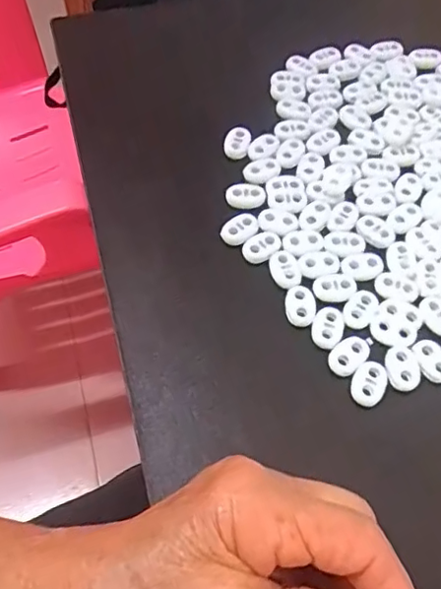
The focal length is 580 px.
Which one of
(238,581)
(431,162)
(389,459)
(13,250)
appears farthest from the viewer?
(13,250)

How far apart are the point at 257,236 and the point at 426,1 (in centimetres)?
32.4

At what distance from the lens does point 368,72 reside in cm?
39.5

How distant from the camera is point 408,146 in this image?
0.357 metres

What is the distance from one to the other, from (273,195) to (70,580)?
0.227 meters

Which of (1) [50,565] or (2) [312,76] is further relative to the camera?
(2) [312,76]

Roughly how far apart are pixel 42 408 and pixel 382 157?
0.893 meters

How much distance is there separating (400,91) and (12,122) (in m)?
0.851

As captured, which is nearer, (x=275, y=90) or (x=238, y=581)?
(x=238, y=581)

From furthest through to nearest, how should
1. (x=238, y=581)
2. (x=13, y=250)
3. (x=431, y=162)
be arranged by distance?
1. (x=13, y=250)
2. (x=431, y=162)
3. (x=238, y=581)

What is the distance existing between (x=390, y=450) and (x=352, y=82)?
0.244m

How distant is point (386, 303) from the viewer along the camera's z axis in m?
0.303

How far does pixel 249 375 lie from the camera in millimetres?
292

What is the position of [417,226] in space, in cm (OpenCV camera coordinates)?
(11.0, -3.8, 33.0)

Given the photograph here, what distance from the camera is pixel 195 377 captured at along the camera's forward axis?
0.952ft

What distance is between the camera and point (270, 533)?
170 millimetres

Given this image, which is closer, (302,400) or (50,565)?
(50,565)

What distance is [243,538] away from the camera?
0.556 feet

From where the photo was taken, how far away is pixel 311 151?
35.5cm

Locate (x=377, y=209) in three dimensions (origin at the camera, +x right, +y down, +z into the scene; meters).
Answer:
(0.089, -0.048, 0.335)

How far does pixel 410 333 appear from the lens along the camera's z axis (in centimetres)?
29.6

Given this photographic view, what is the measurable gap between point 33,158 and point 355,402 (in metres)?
0.858

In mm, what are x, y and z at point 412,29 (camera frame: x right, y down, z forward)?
(167, -230, 517)
